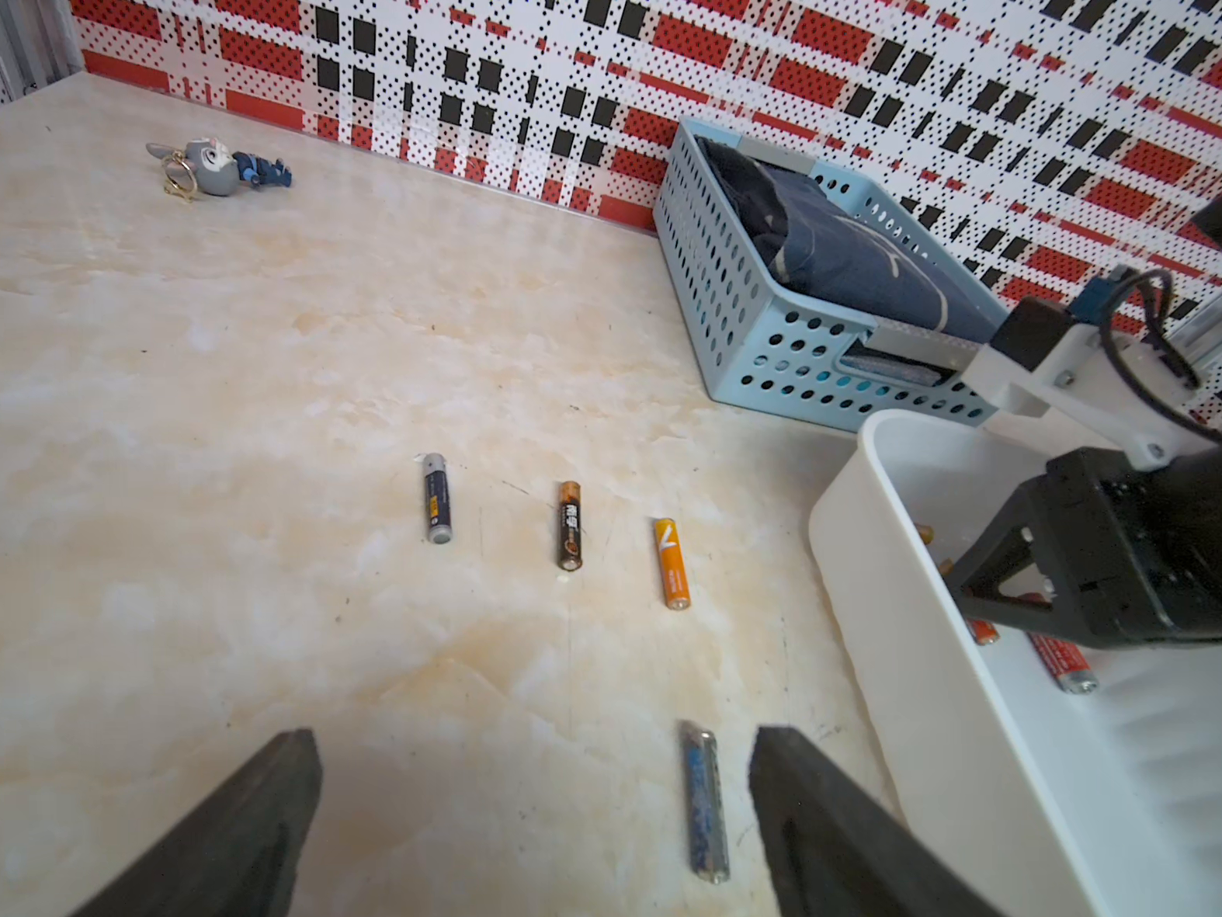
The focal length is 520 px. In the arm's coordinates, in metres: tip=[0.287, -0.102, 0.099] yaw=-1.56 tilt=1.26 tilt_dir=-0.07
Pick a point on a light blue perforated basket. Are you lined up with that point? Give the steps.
Light blue perforated basket: pixel (748, 323)
Where the gripper would land if it went straight down: (454, 862)
Offset right in the image ≈ 0.140 m
Offset up in the image ≈ 0.242 m
Image right, in the arm's axes = (cos(yaw), sin(yaw)) = (cos(-1.56), sin(-1.56)) = (0.011, -1.000)
Image up, in the arm's axes = (-sin(yaw), cos(yaw)) = (1.000, 0.011)
Move = offset right × image right + offset up × image up = 0.140 × (0.011, -1.000) + 0.242 × (1.000, 0.011) = (0.244, -0.137) m
Target = tip + move = (0.287, -0.102) + (0.244, -0.137) = (0.531, -0.239) m
Length of the move = √(0.244² + (-0.137)²) = 0.280 m
Lined up (within 0.02 m)? 0.280 ≥ 0.02, so no
